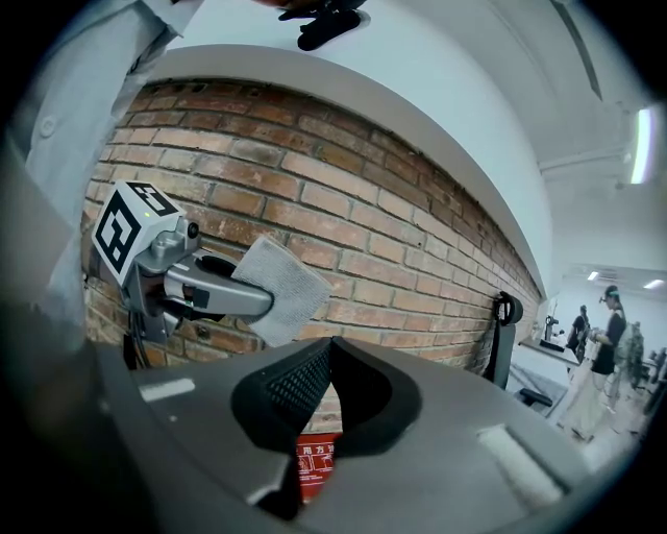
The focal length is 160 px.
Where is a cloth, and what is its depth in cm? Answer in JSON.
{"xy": [278, 290], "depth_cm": 15.6}
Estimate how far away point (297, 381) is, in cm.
6.9
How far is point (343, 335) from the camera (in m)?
0.369
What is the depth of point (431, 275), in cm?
44.9
